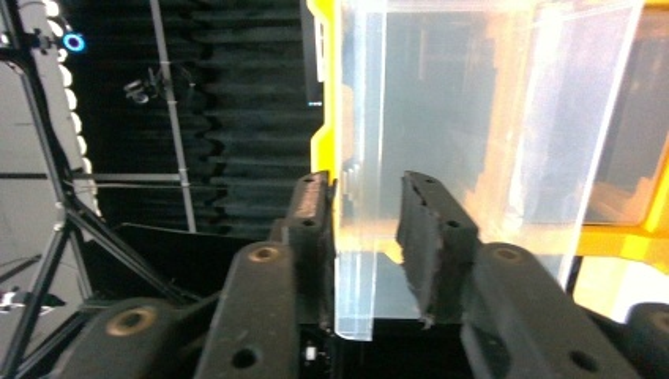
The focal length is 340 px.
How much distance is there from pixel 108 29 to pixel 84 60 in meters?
0.265

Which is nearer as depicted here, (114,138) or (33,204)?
(114,138)

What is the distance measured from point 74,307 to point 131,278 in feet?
0.817

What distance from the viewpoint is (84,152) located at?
228.1 cm

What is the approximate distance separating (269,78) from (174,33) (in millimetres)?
615

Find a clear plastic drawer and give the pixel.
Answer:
(442, 135)

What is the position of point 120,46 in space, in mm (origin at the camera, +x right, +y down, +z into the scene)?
(-1299, -871, 2063)

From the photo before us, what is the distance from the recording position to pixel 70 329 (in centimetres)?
131.2

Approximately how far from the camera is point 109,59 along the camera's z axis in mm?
2093

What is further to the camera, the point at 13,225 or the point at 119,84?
the point at 13,225

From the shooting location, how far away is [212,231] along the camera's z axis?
7.731 feet

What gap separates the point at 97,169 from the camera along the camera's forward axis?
2.316 m

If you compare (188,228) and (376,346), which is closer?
(376,346)

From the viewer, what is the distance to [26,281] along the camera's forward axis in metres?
1.221

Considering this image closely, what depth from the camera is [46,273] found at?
120.5 centimetres

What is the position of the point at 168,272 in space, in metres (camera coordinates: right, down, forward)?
(-0.673, 0.333, 1.378)

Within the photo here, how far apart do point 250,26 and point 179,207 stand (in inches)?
49.47

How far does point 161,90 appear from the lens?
207.7 centimetres
